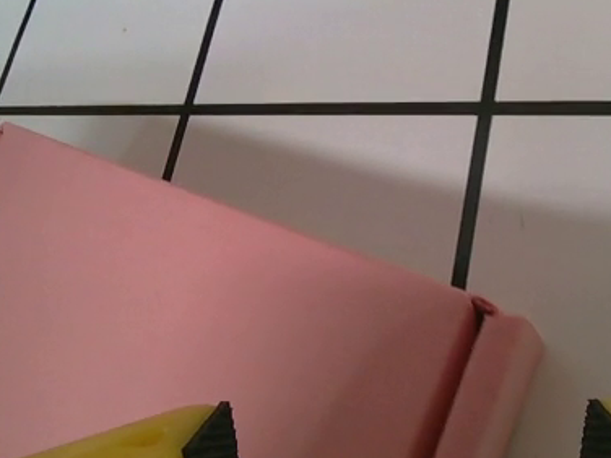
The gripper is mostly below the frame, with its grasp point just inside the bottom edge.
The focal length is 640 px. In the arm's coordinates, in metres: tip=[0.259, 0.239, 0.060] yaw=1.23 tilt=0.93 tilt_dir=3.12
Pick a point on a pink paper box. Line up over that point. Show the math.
Pink paper box: at (75, 298)
Where the gripper would land: (486, 444)
Offset right in the picture ≈ -0.107 m
Offset up in the picture ≈ 0.038 m
Picture right, in the arm's axes = (cos(yaw), sin(yaw)) = (cos(1.23), sin(1.23)) = (0.334, 0.942)
Picture up, in the arm's axes = (-sin(yaw), cos(yaw)) = (-0.942, 0.334)
Move = offset right × picture right + offset up × picture up = -0.107 × (0.334, 0.942) + 0.038 × (-0.942, 0.334) = (-0.072, -0.088) m
Goal = tip + move = (0.259, 0.239) + (-0.072, -0.088) = (0.187, 0.151) m
Length of the move = √((-0.072)² + (-0.088)²) = 0.114 m
Already lined up (within 0.02 m)? 0.114 ≥ 0.02, so no
